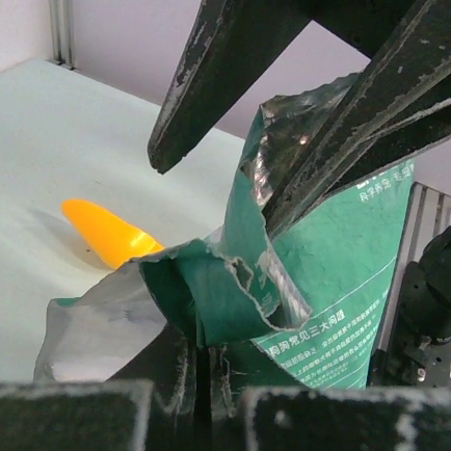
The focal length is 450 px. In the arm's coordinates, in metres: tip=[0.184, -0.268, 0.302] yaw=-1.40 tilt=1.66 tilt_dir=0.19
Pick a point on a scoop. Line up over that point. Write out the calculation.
Scoop: pixel (118, 241)
Spot straight below the gripper: below the image
Error right in the image ≈ -0.067 m
Error up in the image ≈ 0.270 m
Image right, in the arm's axes = (cos(yaw), sin(yaw)) = (cos(-1.40), sin(-1.40)) = (0.170, -0.985)
Image up, in the arm's axes = (-sin(yaw), cos(yaw)) = (0.985, 0.170)
Move = error right × image right + error up × image up = -0.067 × (0.170, -0.985) + 0.270 × (0.985, 0.170) = (0.255, 0.112) m
New position = tip + move = (0.184, -0.268) + (0.255, 0.112) = (0.439, -0.156) m
Distance to move = √(0.255² + 0.112²) = 0.279 m
Lined up already (within 0.02 m)? 0.279 ≥ 0.02, so no
